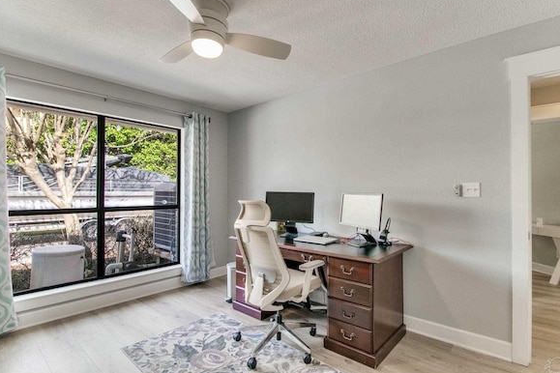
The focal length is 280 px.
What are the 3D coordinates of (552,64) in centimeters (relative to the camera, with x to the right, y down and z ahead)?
(190, -85, 188)

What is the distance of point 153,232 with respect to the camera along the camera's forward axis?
3.79 metres

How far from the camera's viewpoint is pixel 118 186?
11.3 ft

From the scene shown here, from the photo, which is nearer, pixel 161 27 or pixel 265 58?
pixel 161 27

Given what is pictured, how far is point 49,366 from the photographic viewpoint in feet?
6.82

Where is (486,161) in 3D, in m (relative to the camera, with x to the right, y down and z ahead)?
(1.63, -0.20, 2.16)

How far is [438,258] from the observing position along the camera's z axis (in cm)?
237

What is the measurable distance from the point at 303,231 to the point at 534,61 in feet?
8.31

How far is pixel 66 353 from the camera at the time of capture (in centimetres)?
225

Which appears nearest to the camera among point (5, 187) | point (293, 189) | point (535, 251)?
point (5, 187)

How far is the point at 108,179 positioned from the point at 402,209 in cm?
326

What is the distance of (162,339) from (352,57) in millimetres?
2983

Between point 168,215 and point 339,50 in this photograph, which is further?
point 168,215

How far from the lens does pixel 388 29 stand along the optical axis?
2.06 m

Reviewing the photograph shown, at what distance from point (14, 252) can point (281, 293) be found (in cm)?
272

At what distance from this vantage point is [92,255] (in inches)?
129

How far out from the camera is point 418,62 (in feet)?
8.19

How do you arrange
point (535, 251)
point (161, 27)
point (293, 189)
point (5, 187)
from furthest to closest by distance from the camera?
1. point (535, 251)
2. point (293, 189)
3. point (5, 187)
4. point (161, 27)

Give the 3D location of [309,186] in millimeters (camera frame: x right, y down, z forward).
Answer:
(351, -7, 3349)

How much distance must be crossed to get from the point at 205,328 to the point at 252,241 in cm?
113

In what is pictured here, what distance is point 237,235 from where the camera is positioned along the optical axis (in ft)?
7.42

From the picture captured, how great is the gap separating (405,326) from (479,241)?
1.00 m

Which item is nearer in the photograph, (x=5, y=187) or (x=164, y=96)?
(x=5, y=187)
